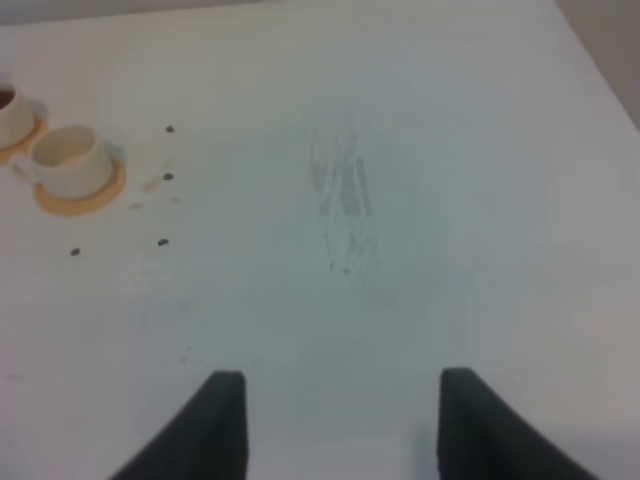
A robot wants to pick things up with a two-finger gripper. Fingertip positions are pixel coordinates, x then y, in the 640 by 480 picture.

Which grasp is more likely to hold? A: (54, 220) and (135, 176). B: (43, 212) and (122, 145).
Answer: B

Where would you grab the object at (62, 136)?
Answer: [[25, 192], [122, 155]]

